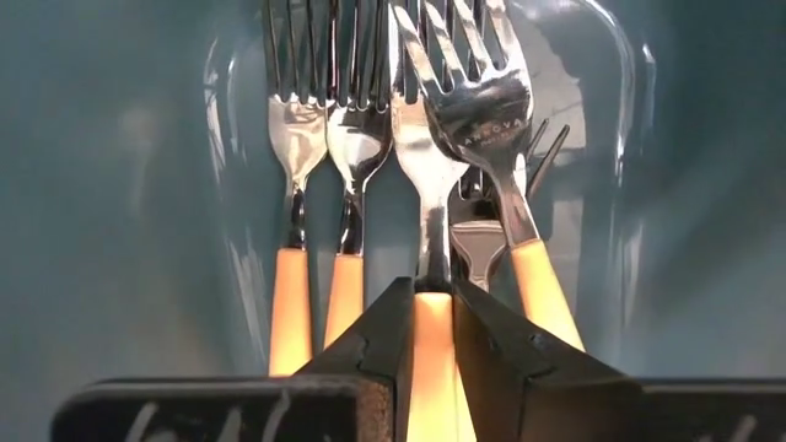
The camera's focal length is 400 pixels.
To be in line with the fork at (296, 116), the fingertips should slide 1.7 inches left.
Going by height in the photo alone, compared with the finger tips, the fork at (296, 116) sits higher.
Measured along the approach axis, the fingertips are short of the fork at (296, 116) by 1.4 inches.
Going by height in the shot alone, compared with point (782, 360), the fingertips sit higher.
